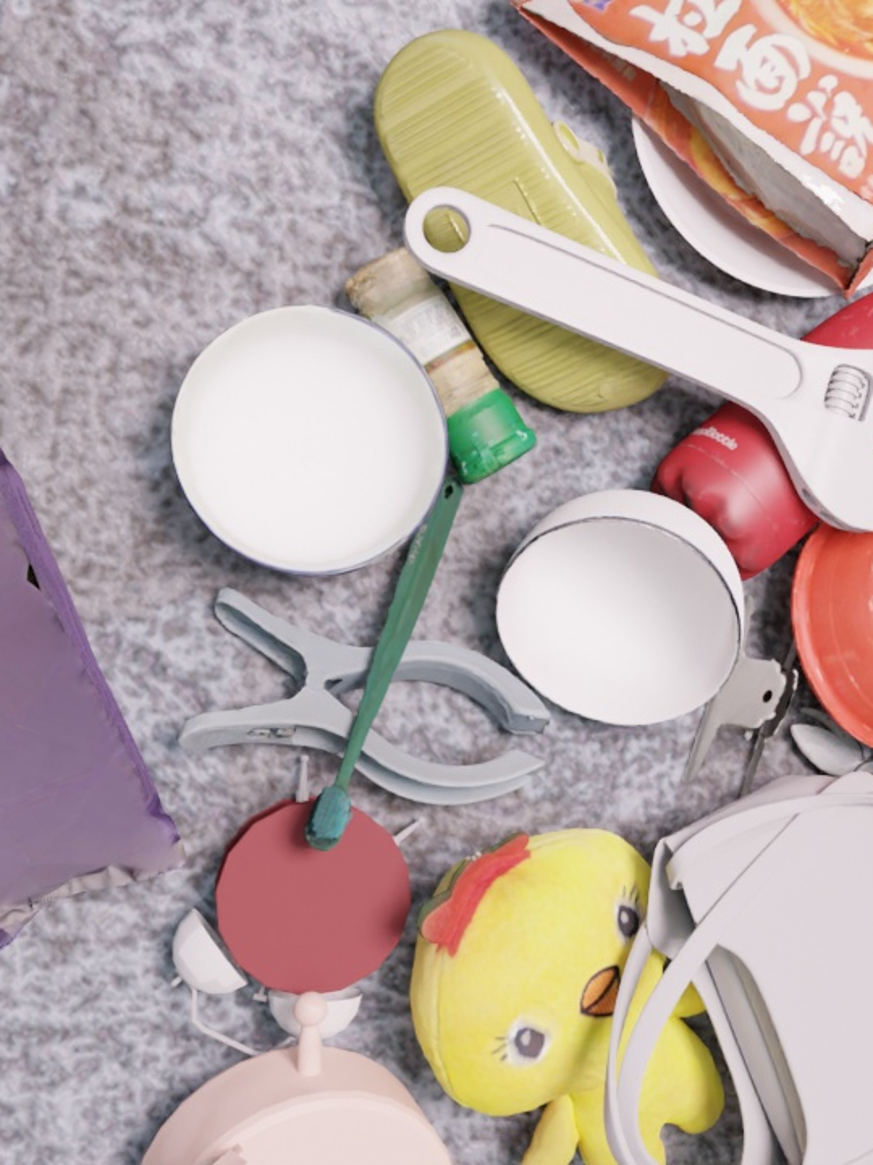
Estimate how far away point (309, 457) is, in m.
0.634
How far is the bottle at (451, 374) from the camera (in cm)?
69.4
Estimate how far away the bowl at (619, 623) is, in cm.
69.2
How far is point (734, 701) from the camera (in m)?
0.703
